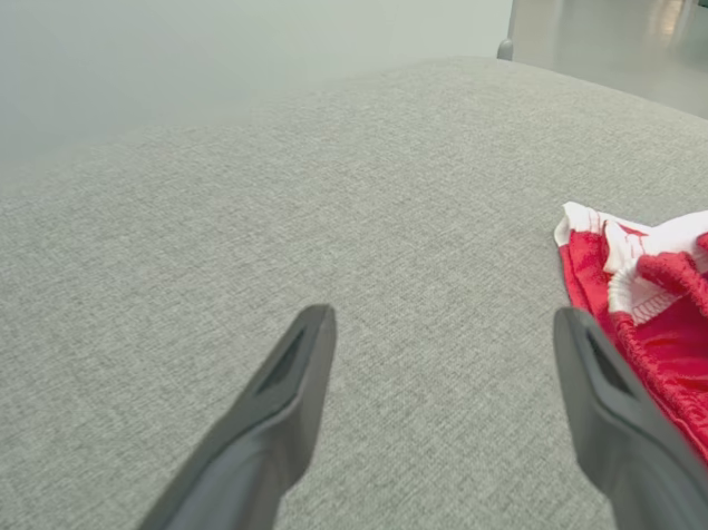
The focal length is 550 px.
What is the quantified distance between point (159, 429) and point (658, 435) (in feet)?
0.433

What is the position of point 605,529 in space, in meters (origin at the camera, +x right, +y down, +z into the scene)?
(0.068, 0.072, 0.135)

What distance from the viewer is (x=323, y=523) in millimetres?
135

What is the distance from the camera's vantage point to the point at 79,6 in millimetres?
559

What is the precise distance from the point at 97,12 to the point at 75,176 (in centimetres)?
36.3

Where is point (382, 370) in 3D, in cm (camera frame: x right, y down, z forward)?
(1.0, 3.4, 17.6)

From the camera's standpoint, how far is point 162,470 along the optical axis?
147mm

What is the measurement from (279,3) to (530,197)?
534 millimetres

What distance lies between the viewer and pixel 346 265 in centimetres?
22.0

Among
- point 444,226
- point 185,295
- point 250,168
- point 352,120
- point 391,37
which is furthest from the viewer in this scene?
point 391,37

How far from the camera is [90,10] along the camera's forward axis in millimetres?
567

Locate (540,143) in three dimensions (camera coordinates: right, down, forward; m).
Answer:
(0.118, -0.077, 0.336)

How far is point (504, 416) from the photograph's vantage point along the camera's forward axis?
0.162 m

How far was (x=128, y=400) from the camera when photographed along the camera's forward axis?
0.166 meters

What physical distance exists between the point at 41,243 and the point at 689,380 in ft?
0.818

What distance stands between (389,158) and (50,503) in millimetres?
224

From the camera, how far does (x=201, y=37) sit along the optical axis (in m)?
0.648

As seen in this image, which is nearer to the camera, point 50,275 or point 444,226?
point 50,275

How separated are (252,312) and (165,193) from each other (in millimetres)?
100

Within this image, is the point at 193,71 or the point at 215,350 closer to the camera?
the point at 215,350

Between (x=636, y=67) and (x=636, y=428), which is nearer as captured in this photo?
(x=636, y=428)

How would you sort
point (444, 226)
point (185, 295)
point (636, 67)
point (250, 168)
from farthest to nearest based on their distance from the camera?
point (636, 67) → point (250, 168) → point (444, 226) → point (185, 295)

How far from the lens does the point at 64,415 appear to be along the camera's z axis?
0.162m
